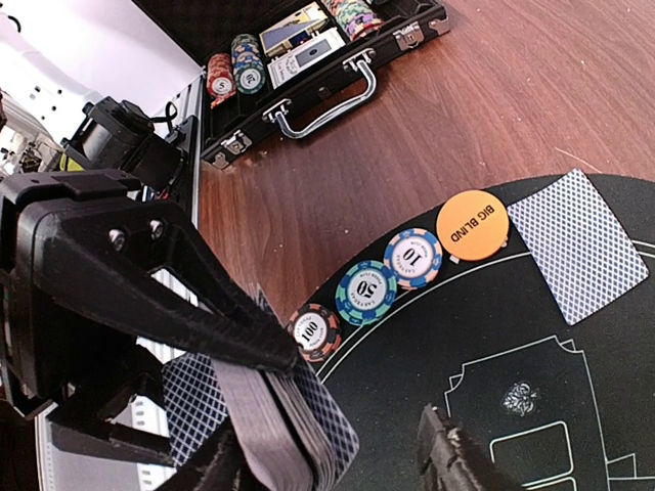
Pixel (297, 394) — depth? 3.6 inches.
whats closer to the camera the open black chip case at pixel (307, 61) or the orange BIG BLIND button at pixel (471, 225) The orange BIG BLIND button.
depth of pixel (274, 103) 12.6 inches.
Which is closer to the camera if you compare pixel (558, 91) and the single card at pixel (578, 246)? The single card at pixel (578, 246).
Estimate the distance from the camera to pixel (191, 269). 4.6 inches.
I need to know: is pixel (197, 257) nearer the camera than pixel (471, 308) is? Write 1 for yes and 0 for no. 1
So how far away from us is pixel (604, 151) in this picture? 7.3 inches.
